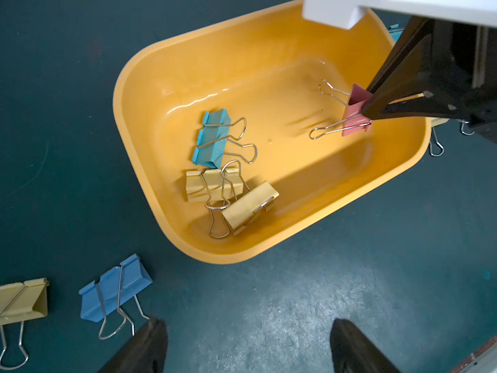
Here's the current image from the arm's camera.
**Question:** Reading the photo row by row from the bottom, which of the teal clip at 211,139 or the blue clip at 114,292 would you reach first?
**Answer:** the blue clip

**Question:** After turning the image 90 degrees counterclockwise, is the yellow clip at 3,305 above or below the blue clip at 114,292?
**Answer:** below

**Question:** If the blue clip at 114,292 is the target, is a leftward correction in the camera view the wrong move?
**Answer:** no

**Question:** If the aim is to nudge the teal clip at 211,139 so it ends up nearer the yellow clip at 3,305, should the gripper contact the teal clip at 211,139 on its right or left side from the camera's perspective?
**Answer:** right

